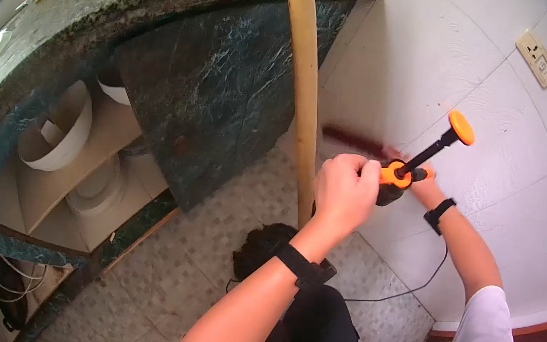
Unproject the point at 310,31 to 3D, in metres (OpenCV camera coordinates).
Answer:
(0.041, -0.161, 0.212)

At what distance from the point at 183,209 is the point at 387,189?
0.55m

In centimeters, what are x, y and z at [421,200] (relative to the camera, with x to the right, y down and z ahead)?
(34.1, 6.4, 41.6)

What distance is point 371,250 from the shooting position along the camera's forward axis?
87.3cm

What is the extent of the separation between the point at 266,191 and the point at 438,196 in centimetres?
64.7

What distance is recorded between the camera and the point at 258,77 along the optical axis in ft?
1.24

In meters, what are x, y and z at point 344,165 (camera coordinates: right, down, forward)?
(0.087, -0.007, 0.259)

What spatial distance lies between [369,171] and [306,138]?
0.12 metres

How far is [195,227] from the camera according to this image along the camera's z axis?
75.2 cm

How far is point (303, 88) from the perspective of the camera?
26.3cm

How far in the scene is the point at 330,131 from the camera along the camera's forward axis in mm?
655

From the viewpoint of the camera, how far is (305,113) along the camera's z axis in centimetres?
28.9

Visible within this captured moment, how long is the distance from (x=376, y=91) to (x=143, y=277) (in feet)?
3.16

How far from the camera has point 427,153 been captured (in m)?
0.22

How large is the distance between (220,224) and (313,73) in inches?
26.22

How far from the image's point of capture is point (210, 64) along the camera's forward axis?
0.26 metres

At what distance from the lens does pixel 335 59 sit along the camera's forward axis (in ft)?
1.75
